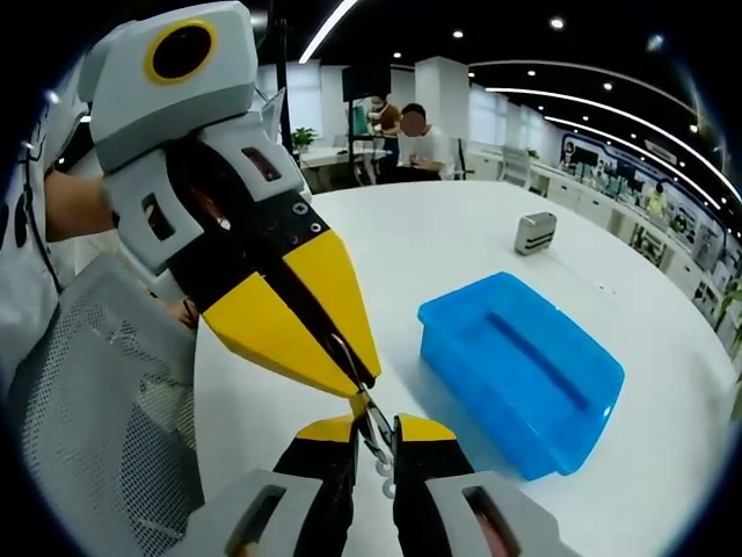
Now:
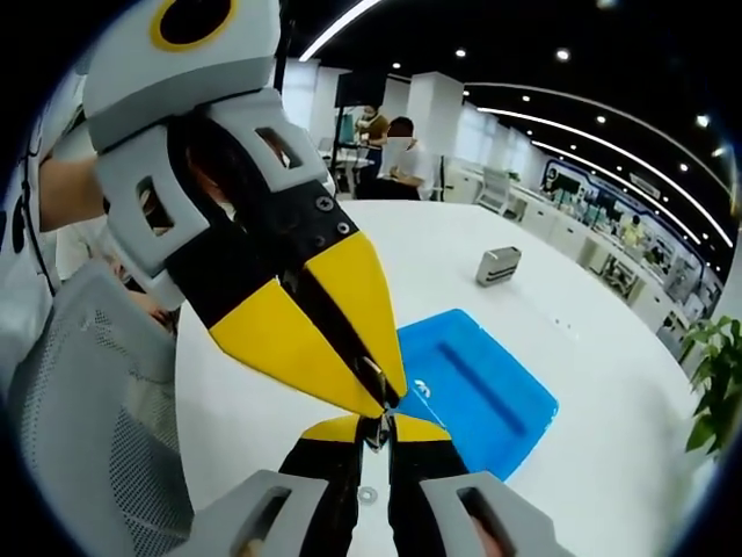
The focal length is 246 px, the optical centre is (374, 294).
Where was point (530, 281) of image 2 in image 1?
[567, 250]
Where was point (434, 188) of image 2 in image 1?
[455, 172]
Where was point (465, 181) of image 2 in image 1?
[485, 163]
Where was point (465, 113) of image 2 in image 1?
[474, 94]
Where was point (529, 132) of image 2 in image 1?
[540, 108]
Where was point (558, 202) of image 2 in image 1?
[579, 176]
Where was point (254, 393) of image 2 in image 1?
[280, 383]
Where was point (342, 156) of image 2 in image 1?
[359, 148]
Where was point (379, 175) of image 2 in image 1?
[399, 164]
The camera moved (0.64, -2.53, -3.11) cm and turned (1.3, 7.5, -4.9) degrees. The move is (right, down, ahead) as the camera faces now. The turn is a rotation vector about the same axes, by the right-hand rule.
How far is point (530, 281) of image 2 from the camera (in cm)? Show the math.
In image 1: (567, 250)
Lens distortion: too large to triangulate
Depth ≈ 50.0 cm
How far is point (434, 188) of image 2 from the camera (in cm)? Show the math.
In image 1: (455, 172)
Lens distortion: too large to triangulate
Depth ≈ 200.6 cm
